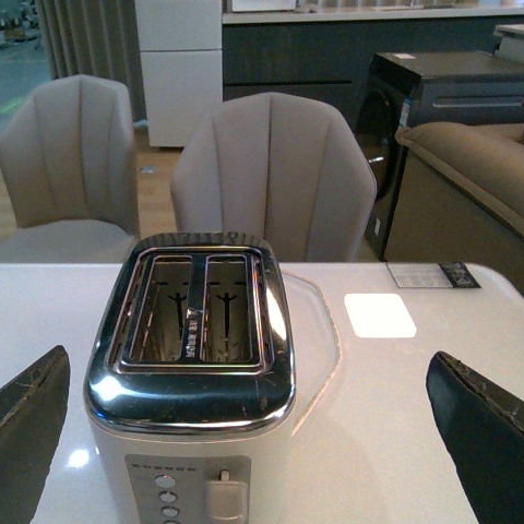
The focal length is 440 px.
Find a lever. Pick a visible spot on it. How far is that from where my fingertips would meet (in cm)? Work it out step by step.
Where the fingertips would meet: at (245, 365), depth ≈ 10.0 cm
Lever: at (225, 497), depth ≈ 29.8 cm
Forward = object depth - fingertip depth = 29.8 - 10.0 = 19.8 cm
Right of the fingertips ≈ 0.2 cm
Down from the fingertips ≈ 13.6 cm
Straight-line distance = sqrt(forward^2 + right^2 + down^2) = sqrt(19.8^2 + 0.2^2 + 13.6^2) = 24.0 cm
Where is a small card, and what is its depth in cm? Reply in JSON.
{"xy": [436, 274], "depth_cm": 72.4}
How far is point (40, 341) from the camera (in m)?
0.615
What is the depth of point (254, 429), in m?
0.271
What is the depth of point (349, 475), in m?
0.439
